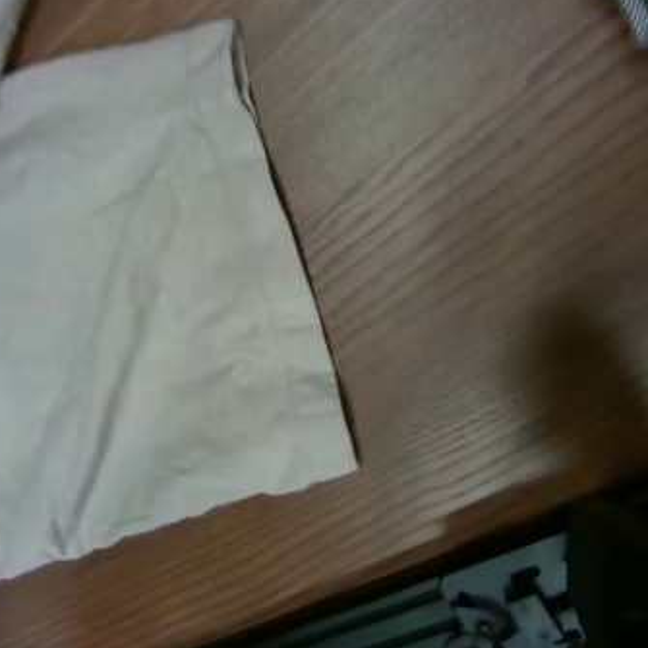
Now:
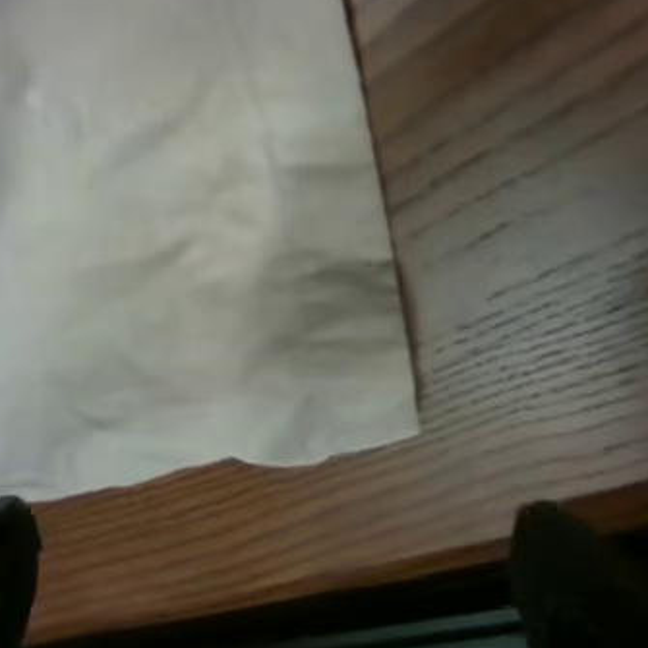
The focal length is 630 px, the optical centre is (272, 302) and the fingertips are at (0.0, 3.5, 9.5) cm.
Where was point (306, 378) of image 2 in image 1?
[295, 436]
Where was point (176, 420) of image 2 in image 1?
[226, 464]
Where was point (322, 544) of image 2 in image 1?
[315, 560]
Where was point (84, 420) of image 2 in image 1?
[173, 471]
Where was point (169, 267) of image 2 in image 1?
[223, 379]
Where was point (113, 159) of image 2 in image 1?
[197, 325]
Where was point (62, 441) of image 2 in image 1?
[160, 485]
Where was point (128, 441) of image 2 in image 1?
[199, 480]
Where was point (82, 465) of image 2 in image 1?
[171, 499]
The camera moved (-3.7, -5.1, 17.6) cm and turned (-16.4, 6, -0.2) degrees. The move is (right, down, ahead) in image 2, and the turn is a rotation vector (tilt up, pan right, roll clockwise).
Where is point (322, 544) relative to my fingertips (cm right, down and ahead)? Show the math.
Same point in image 1: (315, 560)
Lens distortion: small
Corrected for the turn = (315, 560) rotated by (16.4, -6, 0.2) degrees = (247, 366)
Shift in y = 366 − 544 = -178 px
Pixels from centre = 366 − 302 = 64 px
Depth = (focal length × move down − pixels from centre × move ahead) ÷ shift = (630 × (-5.1) − 64 × 17.6) ÷ (-178) = (-3213 − 1126.4) ÷ (-178) = -4339.4 ÷ (-178) = 24.4 cm
Right of the camera = (x − centre x) × depth ÷ focal length = (322 − 272) × 24.4 ÷ 630 = 1.9 cm
Down from the camera = (y − centre y) × depth ÷ focal length = (544 − 302) × 24.4 ÷ 630 = 9.4 cm
From the fingertips = (right, down, depth) − fingertips = (1.9, 9.4, 24.4) − (0.0, 3.5, 9.5) = (1.9, 5.9, 14.9) cm
Would closing now pinch that exact spot? no
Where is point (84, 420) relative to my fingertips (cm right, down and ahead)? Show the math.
Same point in image 1: (173, 471)
Lens distortion: small
Corrected for the turn = (173, 471) rotated by (16.4, -6, 0.2) degrees = (108, 288)
Shift in y = 288 − 420 = -132 px
Pixels from centre = 288 − 302 = -14 px
Depth = (focal length × move down − pixels from centre × move ahead) ÷ shift = (630 × (-5.1) − (-14) × 17.6) ÷ (-132) = (-3213 − (-246.4)) ÷ (-132) = -2966.6 ÷ (-132) = 22.5 cm
Right of the camera = (x − centre x) × depth ÷ focal length = (84 − 272) × 22.5 ÷ 630 = -6.7 cm
Down from the camera = (y − centre y) × depth ÷ focal length = (420 − 302) × 22.5 ÷ 630 = 4.2 cm
From the fingertips = (right, down, depth) − fingertips = (-6.7, 4.2, 22.5) − (0.0, 3.5, 9.5) = (-6.7, 0.7, 13.0) cm
Would closing now pinch that exact spot? no
